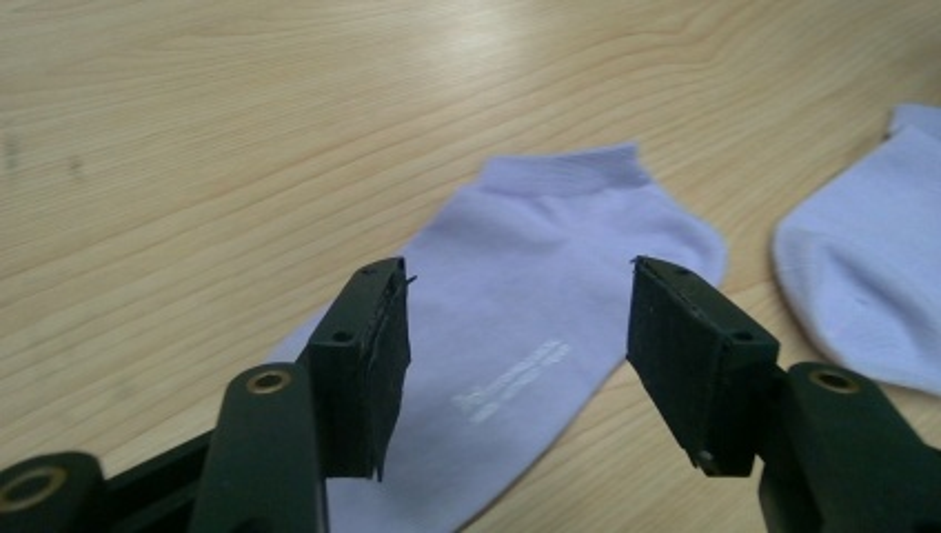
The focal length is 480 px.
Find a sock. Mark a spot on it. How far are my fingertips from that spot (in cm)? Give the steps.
Where the fingertips would meet: pixel (514, 294), depth ~ 11.2 cm
Sock: pixel (527, 247), depth ~ 17.0 cm
Ahead = object depth - fingertip depth = 17.0 - 11.2 = 5.8 cm
Right of the fingertips ~ 1.0 cm
Down from the fingertips ~ -1.3 cm
Straight-line distance = sqrt(ahead**2 + right**2 + down**2) = sqrt(5.8**2 + 1.0**2 + (-1.3)**2) = 6.0 cm
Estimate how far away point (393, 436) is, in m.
0.134
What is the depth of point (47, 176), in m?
0.181
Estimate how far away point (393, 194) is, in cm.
18.7
